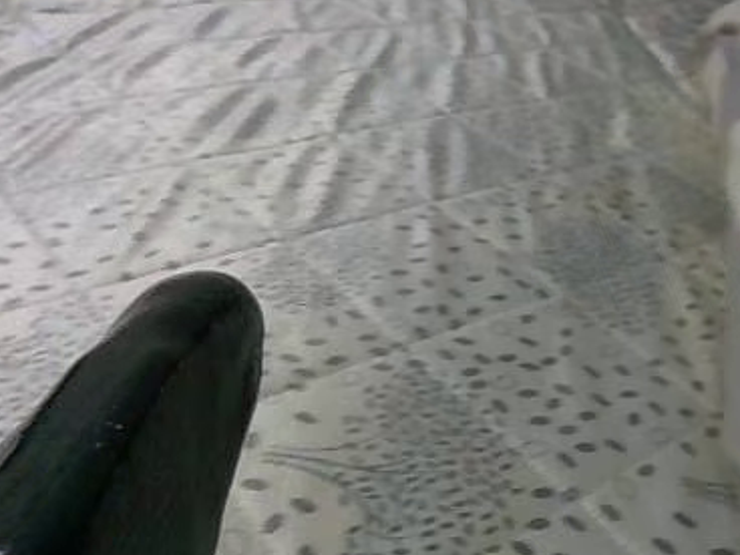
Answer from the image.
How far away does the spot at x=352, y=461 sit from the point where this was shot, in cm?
29.4 cm or so.

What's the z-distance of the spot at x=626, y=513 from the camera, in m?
Roughly 0.283 m from the viewpoint.

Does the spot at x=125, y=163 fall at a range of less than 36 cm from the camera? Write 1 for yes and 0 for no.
0

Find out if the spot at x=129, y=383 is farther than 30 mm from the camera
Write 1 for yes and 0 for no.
1

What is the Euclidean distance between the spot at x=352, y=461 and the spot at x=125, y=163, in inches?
About 10.1 in, straight-line.

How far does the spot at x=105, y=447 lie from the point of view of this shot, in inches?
Depth: 2.6 in.

